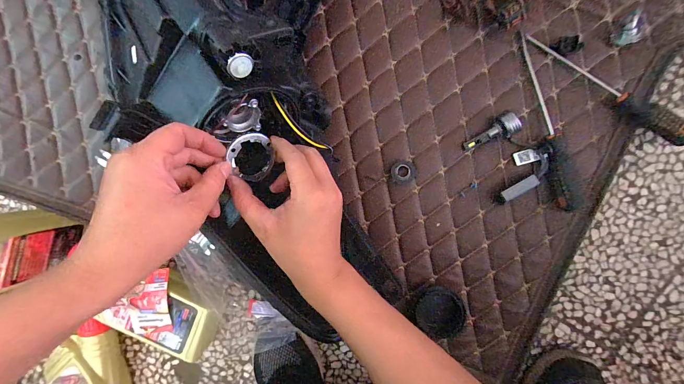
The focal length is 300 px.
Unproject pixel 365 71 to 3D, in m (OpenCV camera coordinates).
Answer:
(0.035, -0.177, 0.434)

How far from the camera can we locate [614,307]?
44.0 centimetres

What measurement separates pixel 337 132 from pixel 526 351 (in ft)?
1.423

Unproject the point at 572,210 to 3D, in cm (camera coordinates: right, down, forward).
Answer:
(32.3, 2.6, 41.7)

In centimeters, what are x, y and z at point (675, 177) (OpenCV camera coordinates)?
(46.7, -2.1, 41.5)

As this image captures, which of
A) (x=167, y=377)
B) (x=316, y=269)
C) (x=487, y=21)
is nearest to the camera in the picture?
(x=316, y=269)

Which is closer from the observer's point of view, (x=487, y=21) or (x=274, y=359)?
(x=487, y=21)

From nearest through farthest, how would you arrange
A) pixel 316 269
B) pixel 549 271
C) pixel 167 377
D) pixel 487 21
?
pixel 316 269 < pixel 487 21 < pixel 549 271 < pixel 167 377

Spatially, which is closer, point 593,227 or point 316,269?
point 316,269

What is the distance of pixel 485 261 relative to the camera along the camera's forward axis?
1.442 ft

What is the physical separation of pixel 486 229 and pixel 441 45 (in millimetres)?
273

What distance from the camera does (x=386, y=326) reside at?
263 millimetres

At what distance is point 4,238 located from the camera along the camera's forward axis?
1.244 feet

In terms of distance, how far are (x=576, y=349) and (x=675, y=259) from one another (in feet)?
0.631

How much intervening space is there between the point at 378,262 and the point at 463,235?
0.132m

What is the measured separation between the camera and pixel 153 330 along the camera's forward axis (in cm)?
43.1

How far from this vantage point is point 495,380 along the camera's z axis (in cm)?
43.5

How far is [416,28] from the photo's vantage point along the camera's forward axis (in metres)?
0.419

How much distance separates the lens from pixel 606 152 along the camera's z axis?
410 millimetres

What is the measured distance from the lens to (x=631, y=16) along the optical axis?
380 millimetres

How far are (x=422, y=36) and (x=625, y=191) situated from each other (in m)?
0.365

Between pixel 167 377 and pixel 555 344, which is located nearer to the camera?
pixel 555 344

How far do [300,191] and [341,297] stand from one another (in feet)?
0.340
